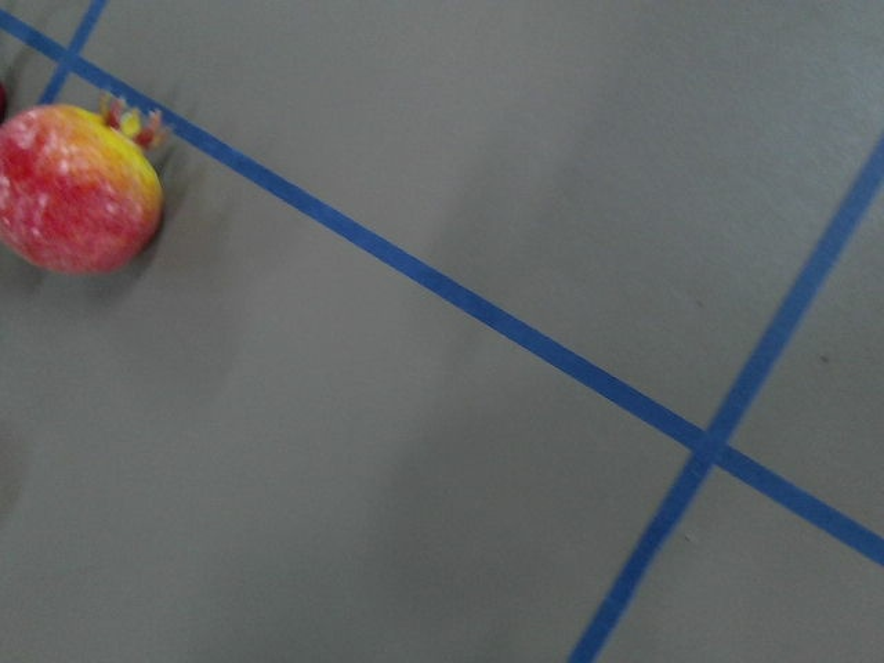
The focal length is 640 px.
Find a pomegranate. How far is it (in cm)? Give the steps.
Position in the image: (78, 188)
Opposite edges: (83, 108), (83, 272)
Size in the image = 272 - 108 = 164 px
Physical size ≈ 7.7 cm
Depth = focal length × physical size / size in the image = 640 × 7.7 / 164 = 30.0 cm
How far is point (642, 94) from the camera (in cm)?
29.4
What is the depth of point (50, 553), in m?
0.344
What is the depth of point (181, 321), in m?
0.337
